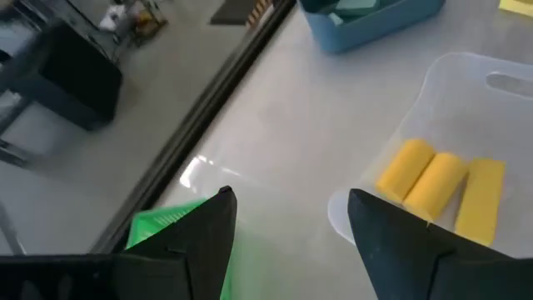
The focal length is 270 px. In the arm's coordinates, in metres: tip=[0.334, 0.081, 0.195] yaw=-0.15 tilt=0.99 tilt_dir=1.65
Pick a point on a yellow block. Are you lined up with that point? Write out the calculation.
Yellow block: pixel (476, 221)
Going straight down, the gripper lands at: (345, 280)
Offset right in the picture ≈ 0.118 m
Offset up in the picture ≈ 0.035 m
Picture right, in the arm's axes = (cos(yaw), sin(yaw)) = (cos(-0.15), sin(-0.15)) = (0.989, -0.149)
Picture up, in the arm's axes = (-sin(yaw), cos(yaw)) = (0.149, 0.989)
Move = offset right · picture right + offset up · picture up = 0.118 · (0.989, -0.149) + 0.035 · (0.149, 0.989) = (0.122, 0.017) m
New position = tip + move = (0.334, 0.081) + (0.122, 0.017) = (0.456, 0.098) m
Distance to move = √(0.122² + 0.017²) = 0.123 m
Lined up (within 0.02 m)? 0.123 ≥ 0.02, so no
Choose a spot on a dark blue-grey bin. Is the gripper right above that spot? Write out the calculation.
Dark blue-grey bin: pixel (396, 13)
Going straight down, the gripper lands at: (345, 280)
Offset right in the picture ≈ 0.121 m
Offset up in the picture ≈ 0.308 m
Picture right, in the arm's axes = (cos(yaw), sin(yaw)) = (cos(-0.15), sin(-0.15)) = (0.989, -0.149)
Picture up, in the arm's axes = (-sin(yaw), cos(yaw)) = (0.149, 0.989)
Move = offset right · picture right + offset up · picture up = 0.121 · (0.989, -0.149) + 0.308 · (0.149, 0.989) = (0.166, 0.287) m
New position = tip + move = (0.334, 0.081) + (0.166, 0.287) = (0.500, 0.368) m
Distance to move = √(0.166² + 0.287²) = 0.332 m
Lined up (within 0.02 m)? 0.332 ≥ 0.02, so no
